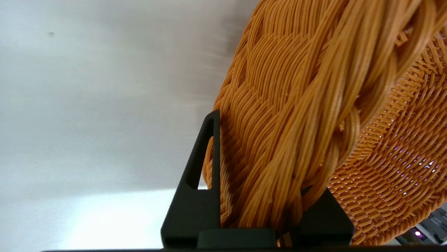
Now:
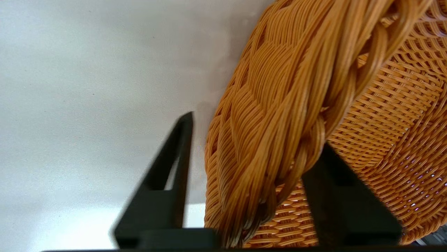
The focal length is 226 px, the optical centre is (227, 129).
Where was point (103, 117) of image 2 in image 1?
[137, 107]
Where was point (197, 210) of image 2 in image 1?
hidden
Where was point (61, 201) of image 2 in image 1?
[98, 184]
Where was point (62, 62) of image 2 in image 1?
[107, 61]
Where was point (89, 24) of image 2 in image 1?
[130, 29]
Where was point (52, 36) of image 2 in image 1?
[102, 40]
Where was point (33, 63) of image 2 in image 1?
[86, 63]
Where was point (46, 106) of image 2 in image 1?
[92, 99]
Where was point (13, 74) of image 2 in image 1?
[70, 73]
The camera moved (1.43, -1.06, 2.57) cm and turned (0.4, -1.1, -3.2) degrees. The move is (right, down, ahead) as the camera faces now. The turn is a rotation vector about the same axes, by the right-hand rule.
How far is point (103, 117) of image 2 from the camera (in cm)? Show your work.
Same point in image 1: (137, 107)
Lens distortion: small
Corrected for the turn = (137, 107) rotated by (-0.4, 1.1, 3.2) degrees = (143, 104)
Disparity in x = 143 - 103 = 40 px
Pixels from centre = 143 - 227 = -84 px
Depth = (focal length · move right - pixels from centre · move ahead) / disparity = (226 · 1.43 - (-84) · 2.57) / 40 = (323.18 - (-215.88)) / 40 = 539.06 / 40 = 13.5 cm
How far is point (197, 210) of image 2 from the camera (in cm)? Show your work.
Same point in image 1: hidden, so can't triangulate
Estimated depth ≈ 22.6 cm
